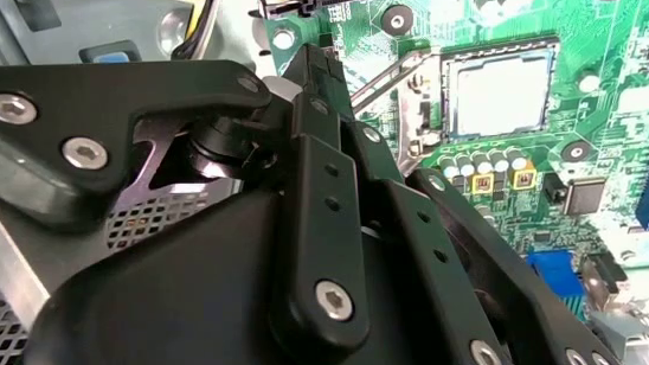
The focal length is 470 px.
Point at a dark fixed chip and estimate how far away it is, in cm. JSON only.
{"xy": [585, 192], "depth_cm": 22.3}
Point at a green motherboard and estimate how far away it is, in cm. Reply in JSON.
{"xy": [490, 27], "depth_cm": 17.7}
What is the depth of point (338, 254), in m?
0.077
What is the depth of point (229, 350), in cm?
6.1
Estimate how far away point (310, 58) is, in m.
0.159
